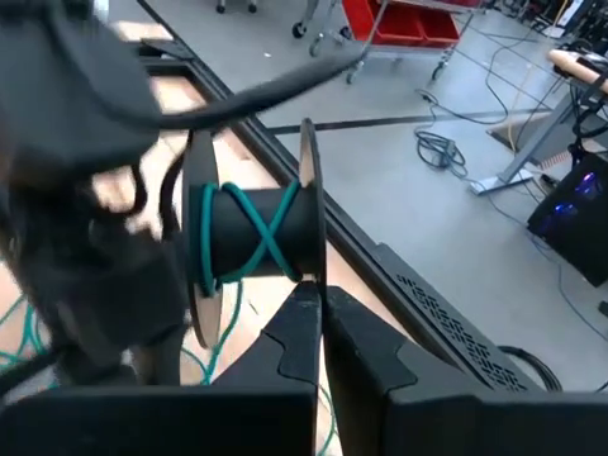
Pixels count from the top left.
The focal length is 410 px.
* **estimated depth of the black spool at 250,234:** 12 cm
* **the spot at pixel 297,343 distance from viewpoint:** 7 cm
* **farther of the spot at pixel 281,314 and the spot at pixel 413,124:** The spot at pixel 413,124
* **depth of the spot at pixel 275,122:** 221 cm
